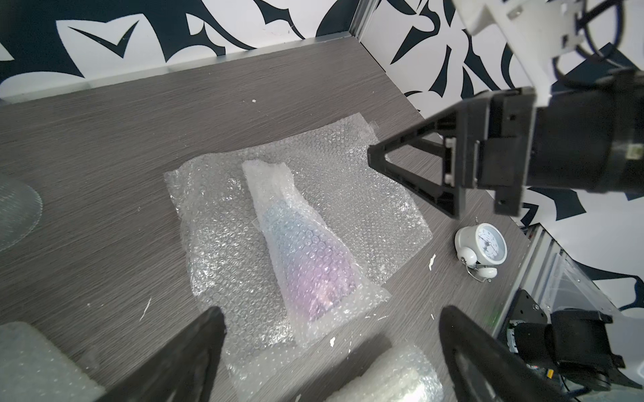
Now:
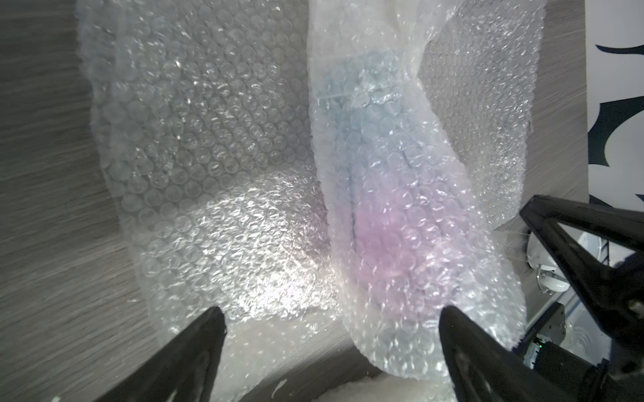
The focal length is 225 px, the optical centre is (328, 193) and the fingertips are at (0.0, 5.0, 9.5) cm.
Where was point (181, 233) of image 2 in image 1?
[223, 306]
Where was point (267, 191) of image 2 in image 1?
[260, 273]
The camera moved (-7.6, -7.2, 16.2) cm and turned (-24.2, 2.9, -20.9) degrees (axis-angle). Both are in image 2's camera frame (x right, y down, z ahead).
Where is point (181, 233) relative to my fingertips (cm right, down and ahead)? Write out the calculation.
Match in image 1: (223, 306)
Lens distortion: small, but non-square pixels can throw off triangulation
Estimated depth ≈ 14.4 cm
Right of the camera ≈ -9.4 cm
Down from the camera ≈ 2.4 cm
From the fingertips = (right, down, depth) − fingertips = (-9.4, 2.4, 14.4) − (0.0, 5.0, 9.5) = (-9.4, -2.6, 4.9) cm
Between the fingers? no
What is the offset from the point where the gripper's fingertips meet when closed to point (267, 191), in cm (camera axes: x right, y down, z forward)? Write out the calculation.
Match in image 1: (260, 273)
Lens distortion: small, but non-square pixels can throw off triangulation
Estimated depth ≈ 16.4 cm
Right of the camera = (x − centre x) × depth ÷ focal length = (267 − 328) × 16.4 ÷ 225 = -4.4 cm
Down from the camera = (y − centre y) × depth ÷ focal length = (191 − 193) × 16.4 ÷ 225 = -0.1 cm
From the fingertips = (right, down, depth) − fingertips = (-4.4, -0.1, 16.4) − (0.0, 5.0, 9.5) = (-4.4, -5.1, 6.9) cm
Between the fingers? no
